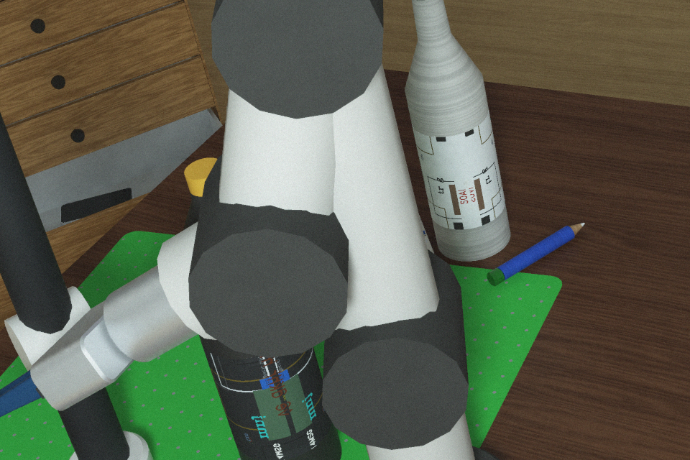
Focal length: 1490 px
How far off is the marker at 532,254 from whoever took this picture?
Options: 147 centimetres | 271 centimetres | 499 centimetres
=> 147 centimetres
How far back from the lens is the point at 563,213?
Options: 297 centimetres | 154 centimetres | 575 centimetres
=> 154 centimetres
Judging from the image, how far is the point at 453,393 from the marker at 532,254?
Options: 16 centimetres | 44 centimetres | 26 centimetres | 72 centimetres
=> 44 centimetres
Does the gap between the lens and the point at 269,364 exceed 50 centimetres?
Options: Yes | No
=> Yes
Tell me whether the point at 453,393 is closer to the camera than the point at 231,387.
Options: No | Yes
=> Yes
Would you say the point at 349,389 sits under 200 centimetres away from the camera?
Options: No | Yes
=> Yes
